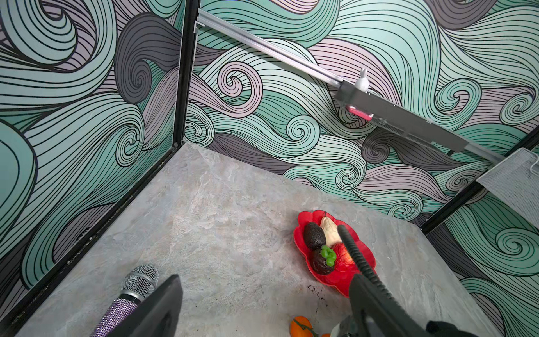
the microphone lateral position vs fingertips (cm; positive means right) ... -19.8
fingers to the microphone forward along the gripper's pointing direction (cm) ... 14.2
